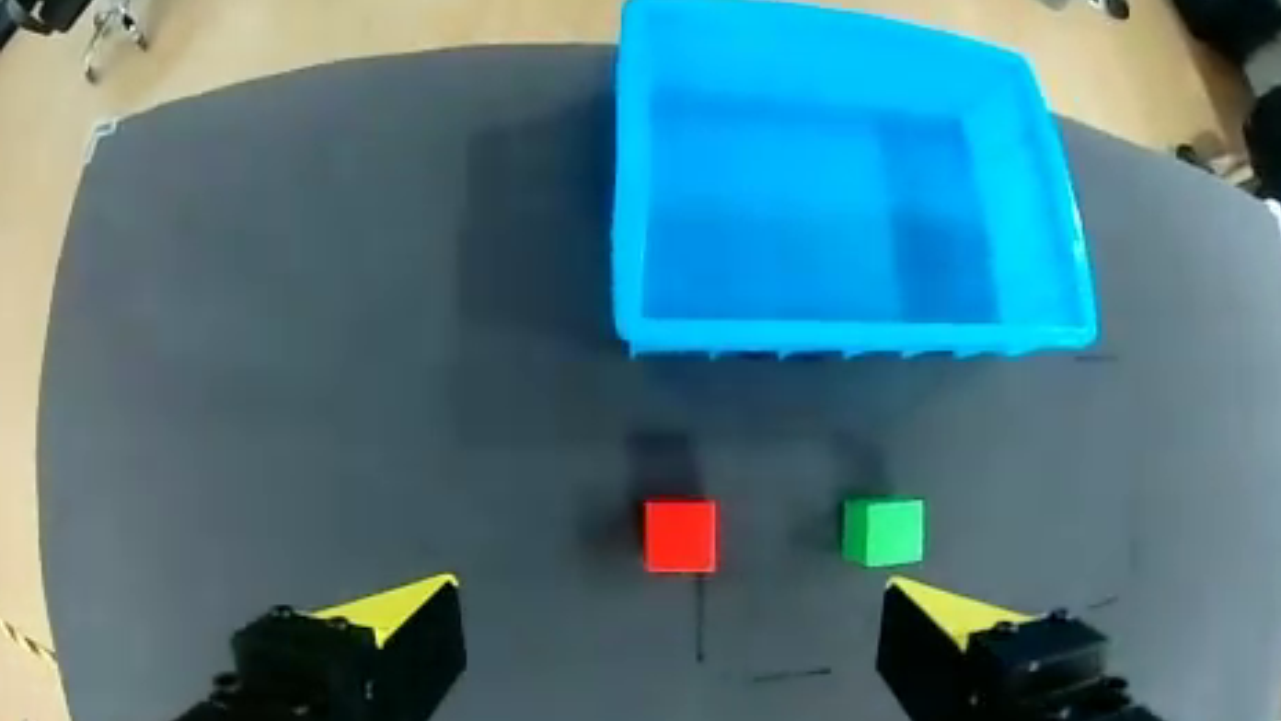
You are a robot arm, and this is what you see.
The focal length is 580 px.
To correct an aim that landed on the green cube at (884,526) when the red cube at (677,526) was the target, which way in the image should it move, right or left? Left.
To make the green cube at (884,526)'s bounding box enclose the red cube at (677,526) as well, do you extend it on the left or right side? Left.
Answer true or false: the red cube at (677,526) would be the shorter one if set beside the blue plastic box at (843,180). True.
